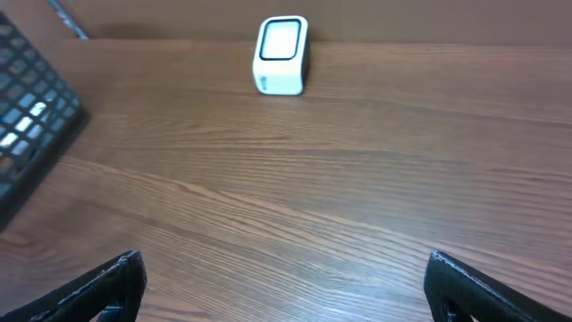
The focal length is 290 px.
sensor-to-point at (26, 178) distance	54 centimetres
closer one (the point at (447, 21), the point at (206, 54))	the point at (447, 21)
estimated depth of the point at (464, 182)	39 centimetres
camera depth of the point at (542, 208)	35 centimetres
